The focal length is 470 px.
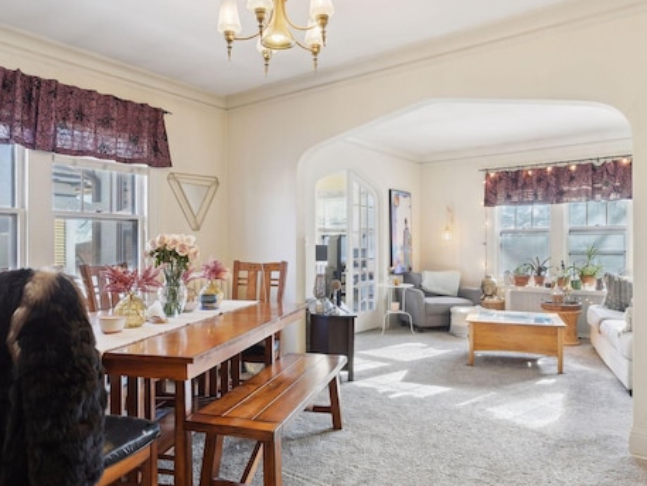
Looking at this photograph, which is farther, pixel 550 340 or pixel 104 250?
pixel 550 340

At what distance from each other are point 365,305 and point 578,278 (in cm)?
277

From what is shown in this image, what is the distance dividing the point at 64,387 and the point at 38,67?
294cm

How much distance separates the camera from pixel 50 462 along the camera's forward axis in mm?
1302

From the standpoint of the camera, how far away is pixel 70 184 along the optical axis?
3.61 metres

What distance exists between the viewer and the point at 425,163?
7.77 metres

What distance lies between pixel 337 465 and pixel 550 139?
5.67 m

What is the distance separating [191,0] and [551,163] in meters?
5.40

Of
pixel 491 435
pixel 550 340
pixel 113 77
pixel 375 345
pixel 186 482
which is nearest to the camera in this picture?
pixel 186 482

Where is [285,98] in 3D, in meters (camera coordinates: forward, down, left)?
(4.43, -1.34, 0.36)

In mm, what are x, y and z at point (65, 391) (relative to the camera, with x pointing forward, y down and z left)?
(1328, 435, 755)

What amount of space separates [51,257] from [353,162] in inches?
160

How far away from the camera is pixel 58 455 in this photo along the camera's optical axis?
1308 mm

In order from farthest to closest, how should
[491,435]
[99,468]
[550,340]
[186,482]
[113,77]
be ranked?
[550,340] > [113,77] > [491,435] > [186,482] > [99,468]

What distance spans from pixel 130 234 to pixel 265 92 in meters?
1.81

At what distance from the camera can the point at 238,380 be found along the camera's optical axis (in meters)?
3.40

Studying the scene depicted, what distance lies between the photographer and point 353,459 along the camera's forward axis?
261 cm

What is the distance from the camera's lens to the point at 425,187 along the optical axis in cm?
781

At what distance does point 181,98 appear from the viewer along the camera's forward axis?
4.40 m

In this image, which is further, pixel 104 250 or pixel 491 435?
pixel 104 250

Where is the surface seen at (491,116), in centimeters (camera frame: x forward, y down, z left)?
(549, -140, -187)

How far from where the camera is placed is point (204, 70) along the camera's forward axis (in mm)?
4048

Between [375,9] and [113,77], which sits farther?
[113,77]
